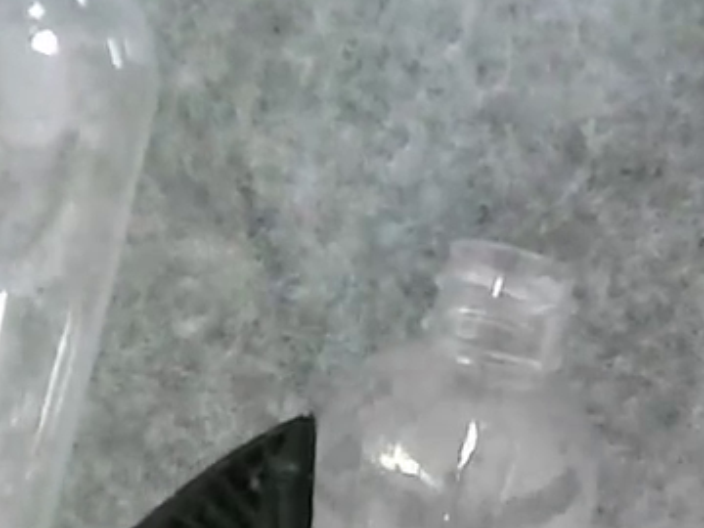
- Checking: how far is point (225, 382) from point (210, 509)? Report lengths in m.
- About 0.044 m apart.
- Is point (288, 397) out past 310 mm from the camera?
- No
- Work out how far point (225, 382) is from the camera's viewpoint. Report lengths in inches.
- Its depth is about 5.9 in.
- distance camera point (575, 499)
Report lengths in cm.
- It's 15.9 cm away.
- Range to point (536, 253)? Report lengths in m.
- Point (536, 253) sits about 0.148 m away.
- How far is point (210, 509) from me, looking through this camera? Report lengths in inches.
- Around 4.3 in.
